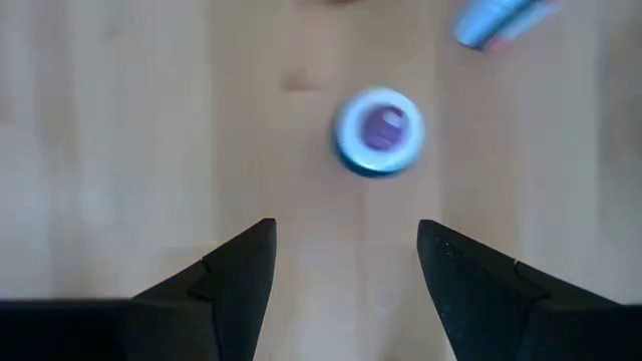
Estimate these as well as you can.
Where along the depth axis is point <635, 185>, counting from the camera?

Estimated at 19.3 cm.

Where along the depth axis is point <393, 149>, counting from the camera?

Estimated at 10.5 cm.

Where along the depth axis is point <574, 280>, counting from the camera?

Estimated at 19.8 cm.

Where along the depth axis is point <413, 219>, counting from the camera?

Estimated at 20.3 cm.

